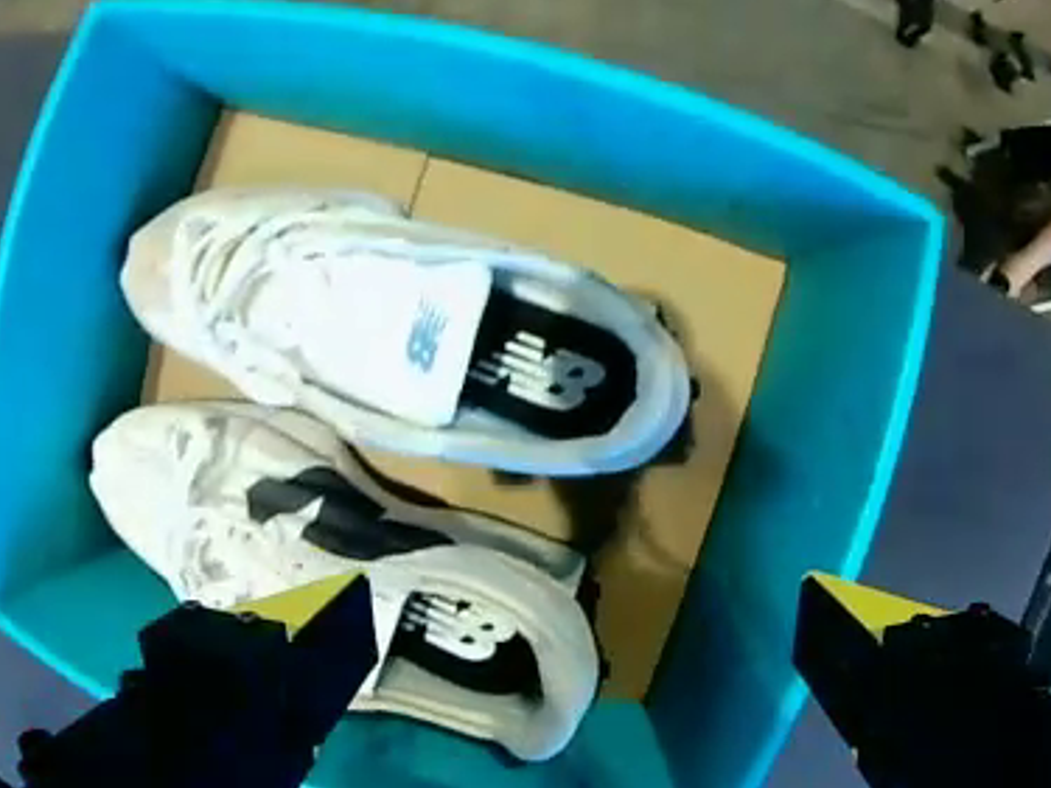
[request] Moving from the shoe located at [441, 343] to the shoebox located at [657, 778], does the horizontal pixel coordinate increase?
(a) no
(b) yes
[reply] b
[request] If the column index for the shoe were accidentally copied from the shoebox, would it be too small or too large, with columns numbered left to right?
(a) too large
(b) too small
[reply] a
